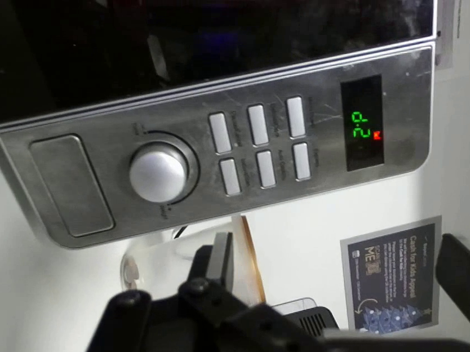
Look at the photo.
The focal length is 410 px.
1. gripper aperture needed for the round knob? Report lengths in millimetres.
approx. 31 mm
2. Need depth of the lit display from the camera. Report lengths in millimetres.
approx. 238 mm
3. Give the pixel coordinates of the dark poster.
(390, 276)
